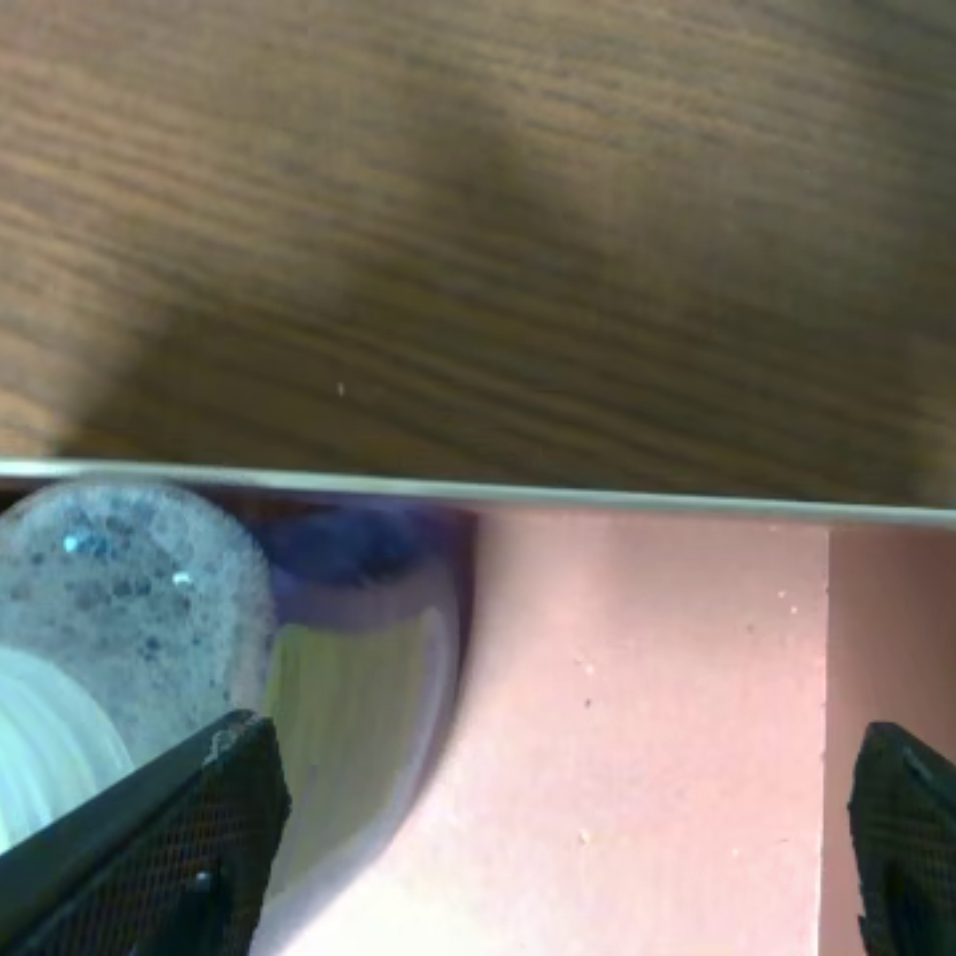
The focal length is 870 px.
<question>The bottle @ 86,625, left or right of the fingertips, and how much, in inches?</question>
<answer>2.3 left</answer>
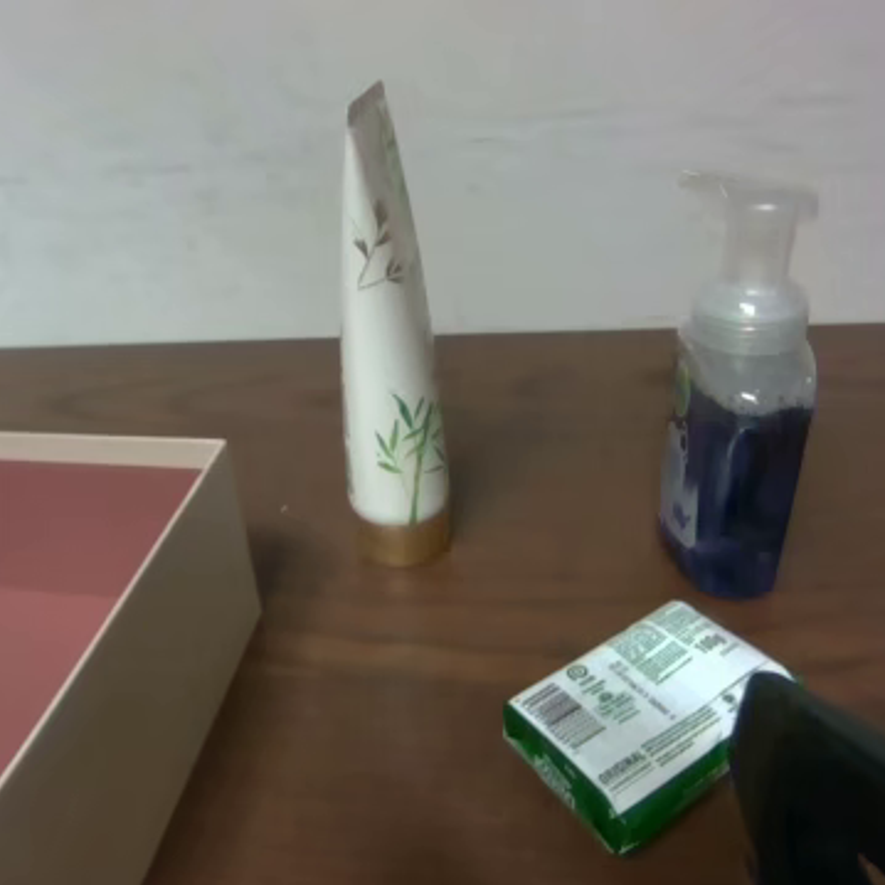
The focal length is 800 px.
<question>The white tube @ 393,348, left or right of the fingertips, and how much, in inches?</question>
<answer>0.8 right</answer>
